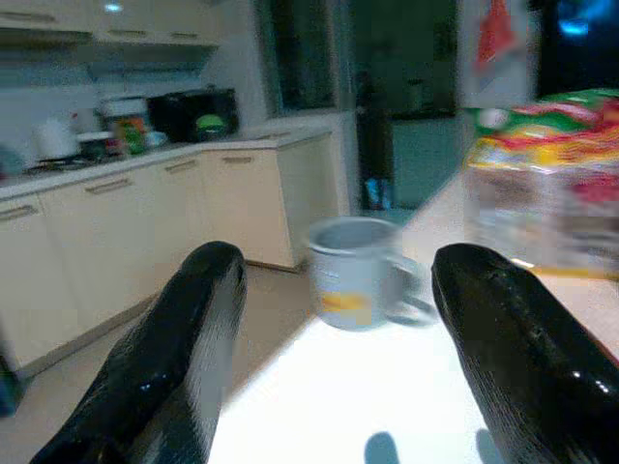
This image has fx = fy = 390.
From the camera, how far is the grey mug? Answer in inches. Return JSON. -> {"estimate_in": 12.5}
